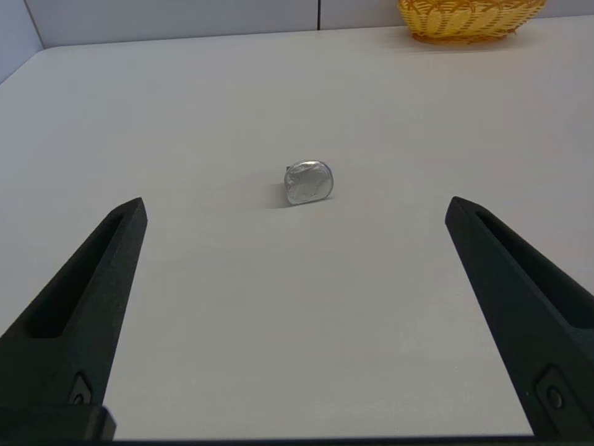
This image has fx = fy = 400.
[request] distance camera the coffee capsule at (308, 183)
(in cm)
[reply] Depth: 28.4 cm.
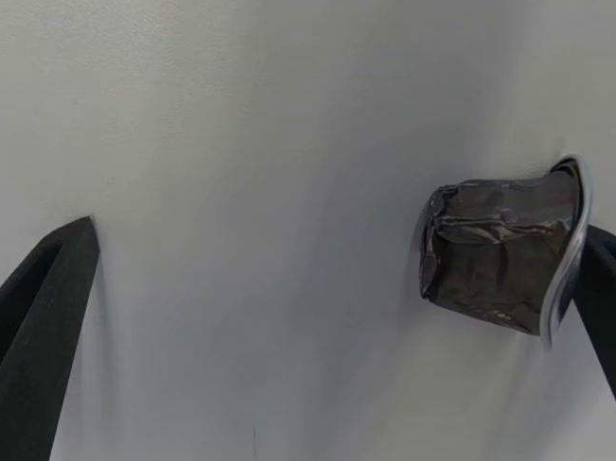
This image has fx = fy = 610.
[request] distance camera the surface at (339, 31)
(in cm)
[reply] Depth: 10.9 cm.
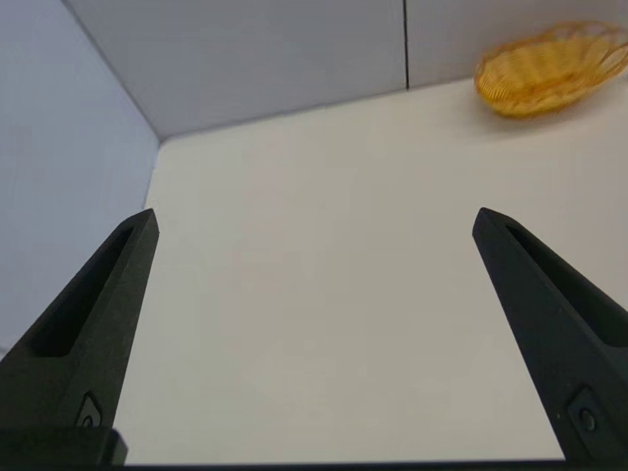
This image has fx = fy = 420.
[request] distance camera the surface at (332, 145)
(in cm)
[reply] Depth: 60.9 cm.
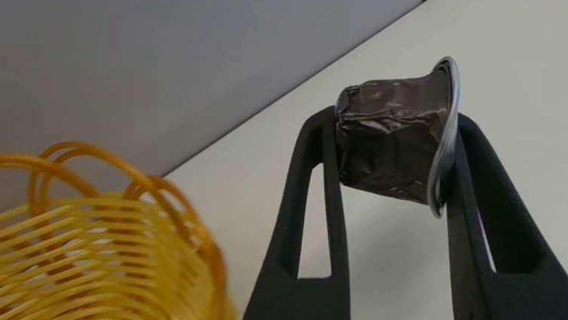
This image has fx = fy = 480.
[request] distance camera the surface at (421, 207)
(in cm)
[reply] Depth: 17.8 cm.
